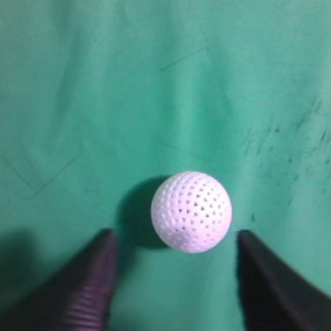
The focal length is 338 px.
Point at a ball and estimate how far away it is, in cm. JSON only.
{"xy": [191, 211], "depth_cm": 15.5}
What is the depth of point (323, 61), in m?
0.188
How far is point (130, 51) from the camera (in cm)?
19.3
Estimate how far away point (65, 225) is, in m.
0.199
